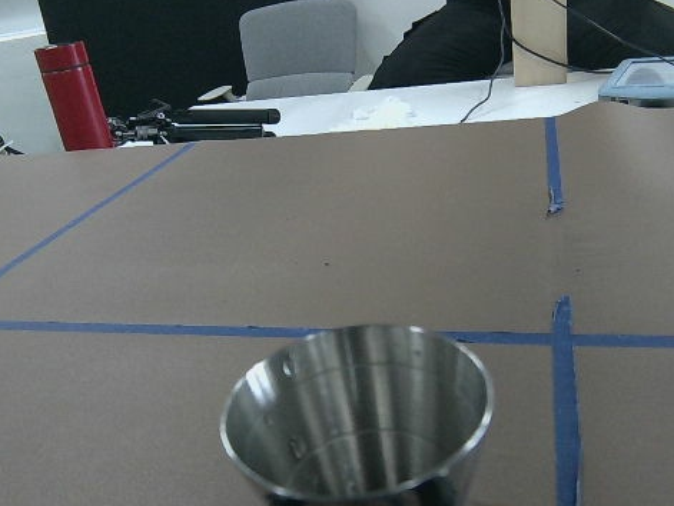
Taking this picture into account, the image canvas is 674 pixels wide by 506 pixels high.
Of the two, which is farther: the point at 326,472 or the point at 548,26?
the point at 548,26

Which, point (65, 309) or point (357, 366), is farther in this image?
point (65, 309)

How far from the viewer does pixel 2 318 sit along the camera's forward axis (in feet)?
1.430

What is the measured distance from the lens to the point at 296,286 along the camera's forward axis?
0.416m

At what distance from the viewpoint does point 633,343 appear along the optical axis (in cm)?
31.4

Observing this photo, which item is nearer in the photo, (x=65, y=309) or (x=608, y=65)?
(x=65, y=309)

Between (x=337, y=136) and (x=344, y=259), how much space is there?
0.309m

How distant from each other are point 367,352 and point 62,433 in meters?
0.233

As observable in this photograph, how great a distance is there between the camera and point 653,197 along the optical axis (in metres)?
0.458

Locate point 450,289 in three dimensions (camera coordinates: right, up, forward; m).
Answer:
(0.065, -0.021, 0.385)

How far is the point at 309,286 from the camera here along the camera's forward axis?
414mm

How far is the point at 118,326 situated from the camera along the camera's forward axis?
403 mm

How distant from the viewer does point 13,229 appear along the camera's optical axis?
59.5 cm

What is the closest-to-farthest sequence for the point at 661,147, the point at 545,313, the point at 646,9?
1. the point at 545,313
2. the point at 661,147
3. the point at 646,9

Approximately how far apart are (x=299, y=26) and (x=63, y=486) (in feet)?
7.240

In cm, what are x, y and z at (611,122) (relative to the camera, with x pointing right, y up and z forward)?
(25.7, 12.3, 62.3)

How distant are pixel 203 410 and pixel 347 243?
183mm

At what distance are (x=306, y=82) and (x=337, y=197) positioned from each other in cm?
186.8

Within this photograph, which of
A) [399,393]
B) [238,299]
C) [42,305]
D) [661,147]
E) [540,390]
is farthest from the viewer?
[661,147]

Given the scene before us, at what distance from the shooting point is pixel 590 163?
0.536 metres

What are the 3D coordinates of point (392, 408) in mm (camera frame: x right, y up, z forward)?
(11, -32, 136)

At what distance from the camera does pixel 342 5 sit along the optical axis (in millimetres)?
2246

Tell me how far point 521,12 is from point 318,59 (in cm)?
124.6
